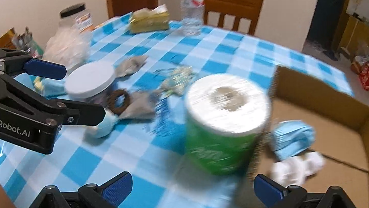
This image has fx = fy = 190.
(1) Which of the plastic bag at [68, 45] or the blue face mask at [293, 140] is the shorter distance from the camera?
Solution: the blue face mask
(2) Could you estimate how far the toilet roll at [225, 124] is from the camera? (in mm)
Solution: roughly 187 millimetres
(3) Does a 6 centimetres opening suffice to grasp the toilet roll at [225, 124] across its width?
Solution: no
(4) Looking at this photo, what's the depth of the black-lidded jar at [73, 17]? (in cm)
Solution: roughly 41.8 centimetres
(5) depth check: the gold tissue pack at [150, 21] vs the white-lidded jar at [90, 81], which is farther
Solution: the gold tissue pack
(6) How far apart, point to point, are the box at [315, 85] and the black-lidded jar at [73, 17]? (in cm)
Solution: roughly 67.0 centimetres
